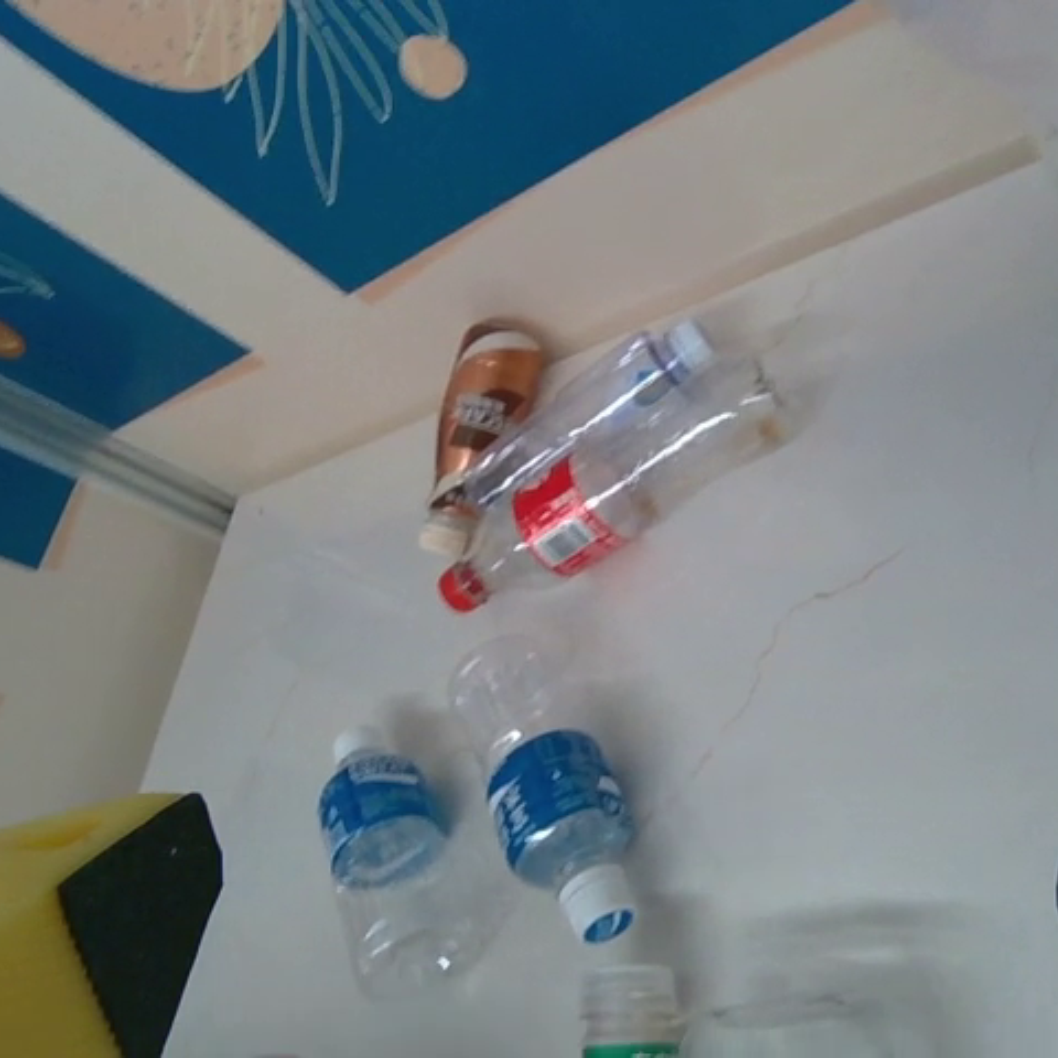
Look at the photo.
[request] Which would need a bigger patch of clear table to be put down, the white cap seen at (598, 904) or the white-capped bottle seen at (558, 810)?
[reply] The white-capped bottle.
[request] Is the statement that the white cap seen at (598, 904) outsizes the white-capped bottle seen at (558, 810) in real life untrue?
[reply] Yes.
